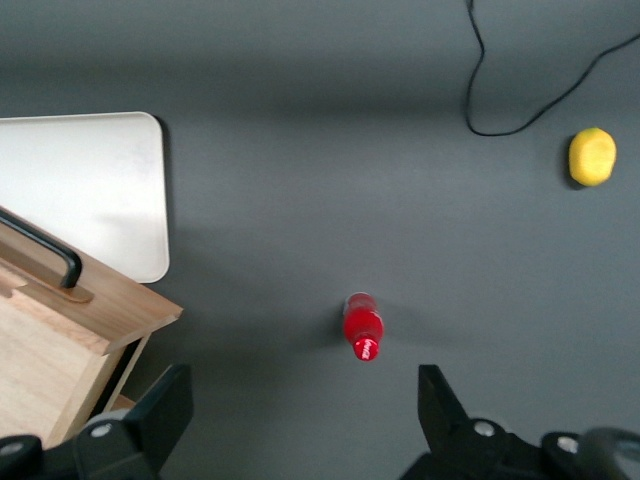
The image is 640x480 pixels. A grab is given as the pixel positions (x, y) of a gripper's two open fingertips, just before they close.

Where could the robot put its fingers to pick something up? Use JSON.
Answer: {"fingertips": [[576, 188], [585, 127]]}

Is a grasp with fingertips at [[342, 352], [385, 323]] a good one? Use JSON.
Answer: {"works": true}

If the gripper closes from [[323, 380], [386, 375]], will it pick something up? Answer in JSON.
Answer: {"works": false, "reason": "misses"}

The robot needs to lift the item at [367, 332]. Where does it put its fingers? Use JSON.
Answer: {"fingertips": [[334, 340], [397, 336]]}

